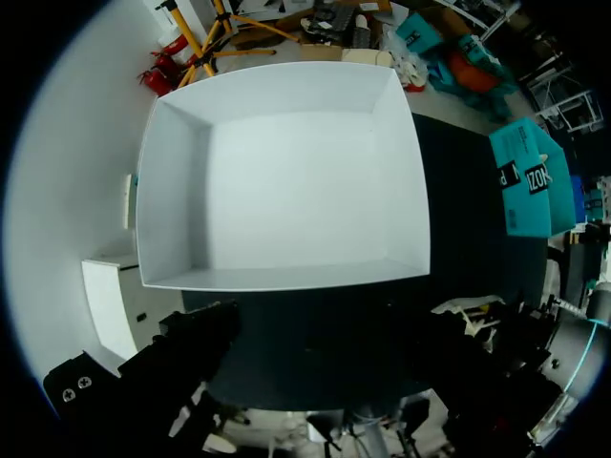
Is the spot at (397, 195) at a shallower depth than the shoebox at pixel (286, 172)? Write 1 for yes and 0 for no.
1

